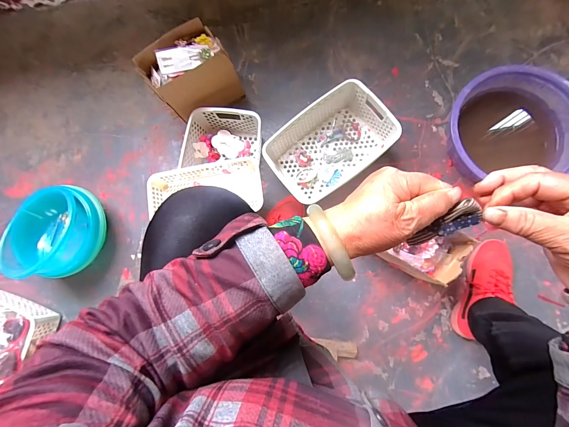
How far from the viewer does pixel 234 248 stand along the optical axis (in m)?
0.241

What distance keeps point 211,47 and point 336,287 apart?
66.0cm

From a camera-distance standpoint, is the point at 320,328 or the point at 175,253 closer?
the point at 175,253

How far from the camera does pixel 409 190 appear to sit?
0.232 m

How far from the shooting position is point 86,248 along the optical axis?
717 millimetres

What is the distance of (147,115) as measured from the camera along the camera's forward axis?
2.786 feet

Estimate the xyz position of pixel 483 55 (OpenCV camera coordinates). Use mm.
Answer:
(547, -435, 770)

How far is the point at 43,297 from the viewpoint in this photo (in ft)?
2.697

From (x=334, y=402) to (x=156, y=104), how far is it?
89.2 centimetres

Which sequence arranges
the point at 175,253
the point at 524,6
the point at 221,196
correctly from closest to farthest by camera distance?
the point at 175,253
the point at 221,196
the point at 524,6

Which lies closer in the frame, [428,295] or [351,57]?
[428,295]

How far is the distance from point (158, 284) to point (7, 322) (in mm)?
796

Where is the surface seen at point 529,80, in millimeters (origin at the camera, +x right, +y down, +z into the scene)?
(576, -313, 659)

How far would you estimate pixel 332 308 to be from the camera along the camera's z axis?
70.9 centimetres

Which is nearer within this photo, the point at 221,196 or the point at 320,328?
the point at 221,196

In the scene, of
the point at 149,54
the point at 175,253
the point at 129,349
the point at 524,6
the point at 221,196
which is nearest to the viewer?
the point at 129,349

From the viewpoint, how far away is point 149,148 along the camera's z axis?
2.736 ft

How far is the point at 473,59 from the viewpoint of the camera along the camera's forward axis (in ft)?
2.532

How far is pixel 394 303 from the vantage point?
697mm

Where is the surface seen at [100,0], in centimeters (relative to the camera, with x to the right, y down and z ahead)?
(-58.5, -67.7, 89.1)

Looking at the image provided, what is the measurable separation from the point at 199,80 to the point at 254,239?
0.589 meters

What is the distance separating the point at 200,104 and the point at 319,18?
44.4 cm

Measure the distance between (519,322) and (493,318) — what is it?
4.9 cm
